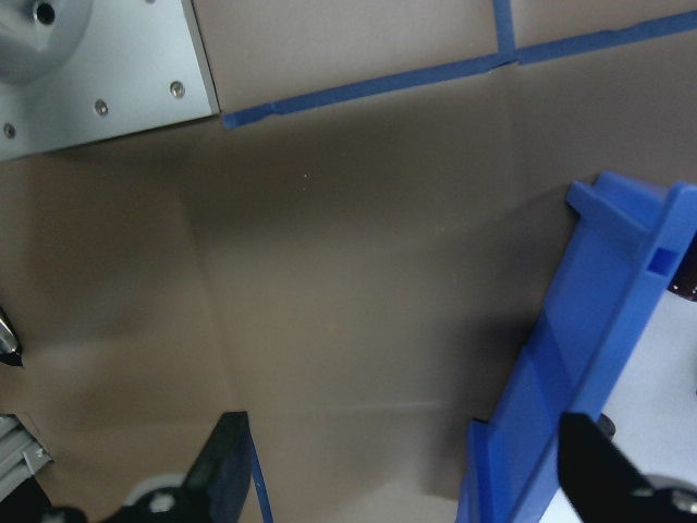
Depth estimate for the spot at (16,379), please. Around 45.4 cm.
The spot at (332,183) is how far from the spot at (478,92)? Around 11.1 cm.
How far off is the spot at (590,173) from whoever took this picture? Around 31.4 cm.
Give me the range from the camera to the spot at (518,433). Around 29.7 cm.
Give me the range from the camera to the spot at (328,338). Around 38.3 cm.
